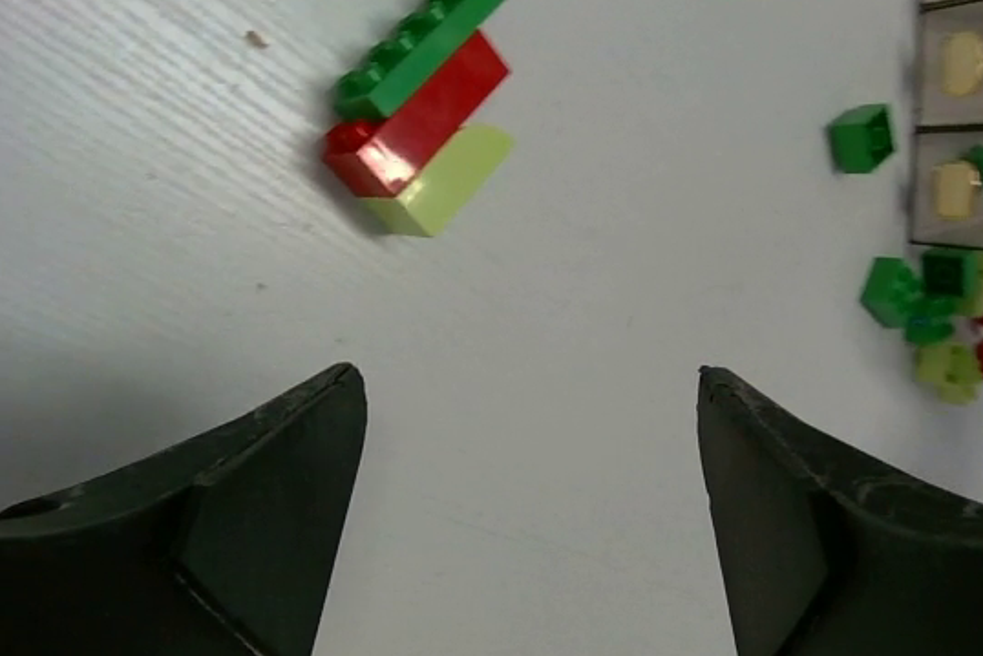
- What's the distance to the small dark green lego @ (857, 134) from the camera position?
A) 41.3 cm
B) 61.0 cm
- A
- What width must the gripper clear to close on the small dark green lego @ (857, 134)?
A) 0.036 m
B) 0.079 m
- A
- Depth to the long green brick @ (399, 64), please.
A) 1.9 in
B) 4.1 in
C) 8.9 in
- C
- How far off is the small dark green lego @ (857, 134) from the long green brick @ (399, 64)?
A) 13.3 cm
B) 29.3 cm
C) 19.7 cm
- B
